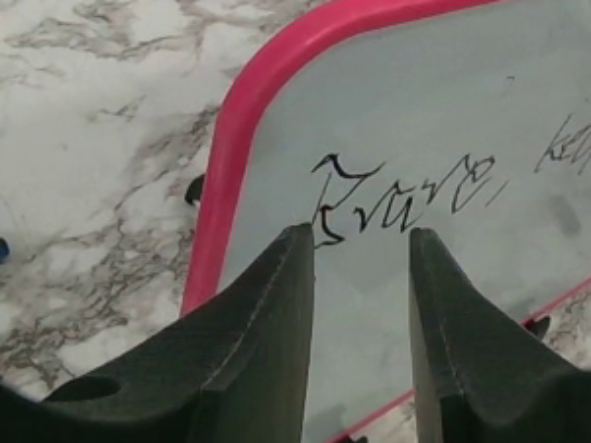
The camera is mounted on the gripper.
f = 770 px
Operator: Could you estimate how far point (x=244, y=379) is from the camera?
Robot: I'd estimate 86 millimetres.
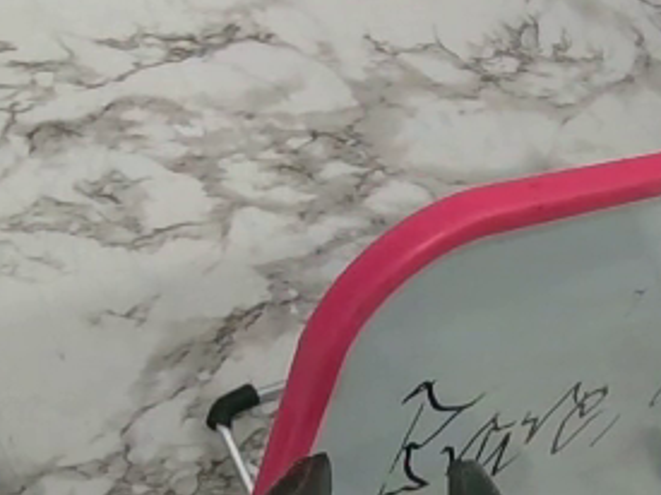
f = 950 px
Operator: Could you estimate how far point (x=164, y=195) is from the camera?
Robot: I'd estimate 467 millimetres.
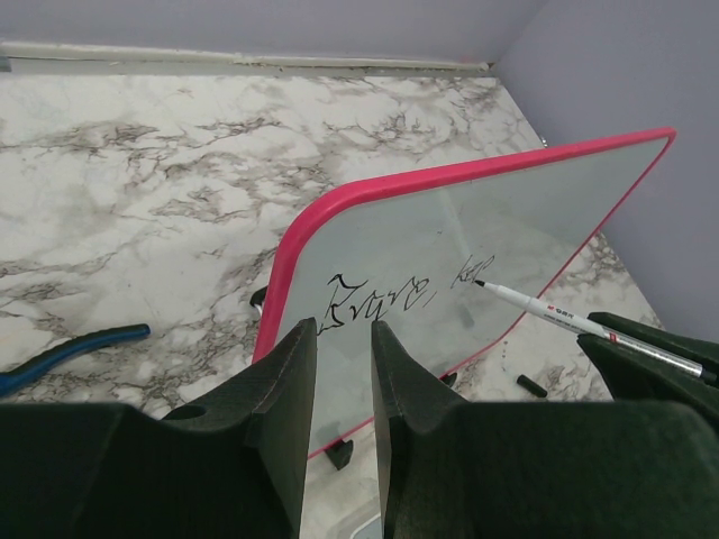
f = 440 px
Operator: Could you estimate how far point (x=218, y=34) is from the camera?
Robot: I'd estimate 512 millimetres.
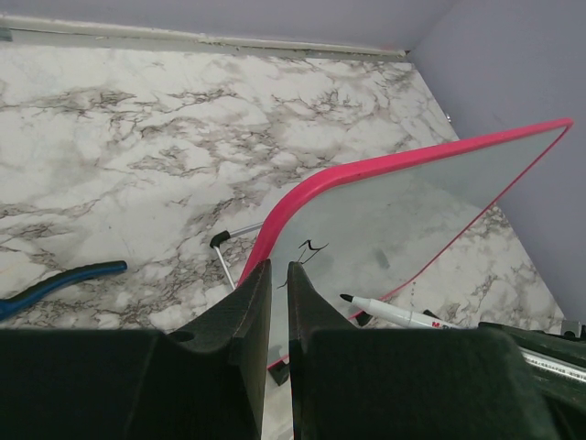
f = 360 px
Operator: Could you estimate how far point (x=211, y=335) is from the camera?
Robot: I'd estimate 77 millimetres.
